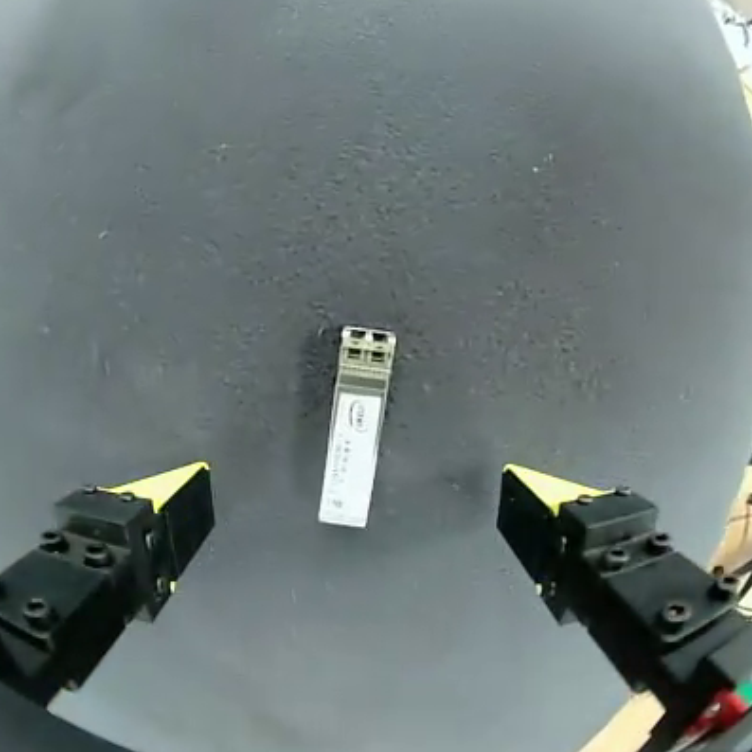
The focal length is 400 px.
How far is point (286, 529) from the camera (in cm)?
10.9
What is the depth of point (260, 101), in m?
0.115
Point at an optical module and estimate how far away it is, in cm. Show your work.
Pixel: (355, 427)
Opposite edges: (330, 424), (381, 430)
Span in the image = √((381 − 330)² + (430 − 424)²) = 51 px
Real span ≈ 1.4 cm
Depth = focal length × real span ÷ span in the image = 400 × 1.4 ÷ 51 = 11.0 cm
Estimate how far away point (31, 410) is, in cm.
11.1
